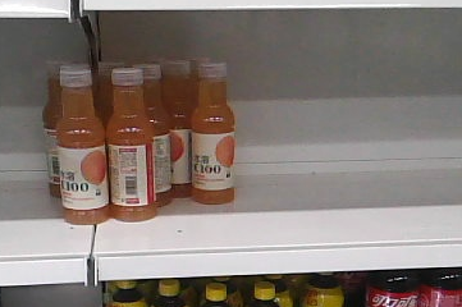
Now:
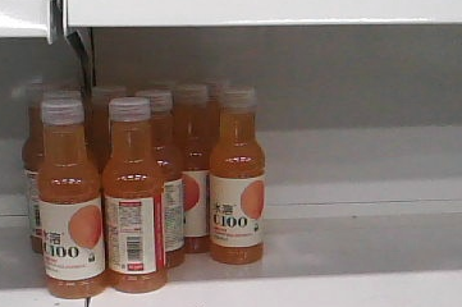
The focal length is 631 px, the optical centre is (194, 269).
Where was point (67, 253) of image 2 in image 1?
[79, 188]
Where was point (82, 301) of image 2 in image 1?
[90, 226]
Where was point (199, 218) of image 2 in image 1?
[183, 168]
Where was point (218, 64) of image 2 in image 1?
[199, 46]
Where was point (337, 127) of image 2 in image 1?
[298, 98]
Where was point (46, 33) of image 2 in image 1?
[67, 16]
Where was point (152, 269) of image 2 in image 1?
[145, 202]
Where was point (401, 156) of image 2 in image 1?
[351, 123]
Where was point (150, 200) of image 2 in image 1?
[143, 147]
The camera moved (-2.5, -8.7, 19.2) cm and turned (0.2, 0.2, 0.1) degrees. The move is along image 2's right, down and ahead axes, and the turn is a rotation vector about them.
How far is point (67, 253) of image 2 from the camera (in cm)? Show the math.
Same point in image 1: (79, 188)
Lens distortion: small
With the camera's turn undone = (79, 188) rotated by (-0.2, -0.2, -0.1) degrees = (77, 190)
Parallax in y = 190 - 253 = -63 px
Pixels from centre = 190 - 269 = -79 px
Depth = (focal length · move down - pixels from centre · move ahead) / parallax = (631 · (-8.7) - (-79) · 19.2) / (-63) = (-5489.7 - (-1516.8)) / (-63) = -3972.9 / (-63) = 63.1 cm
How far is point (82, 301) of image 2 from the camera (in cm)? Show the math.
Same point in image 1: (90, 226)
Lens distortion: small
With the camera's turn undone = (90, 226) rotated by (-0.2, -0.2, -0.1) degrees = (88, 228)
Parallax in y = 228 - 301 = -73 px
Pixels from centre = 228 - 269 = -41 px
Depth = (focal length · move down - pixels from centre · move ahead) / parallax = (631 · (-8.7) - (-41) · 19.2) / (-73) = (-5489.7 - (-787.2)) / (-73) = -4702.5 / (-73) = 64.4 cm
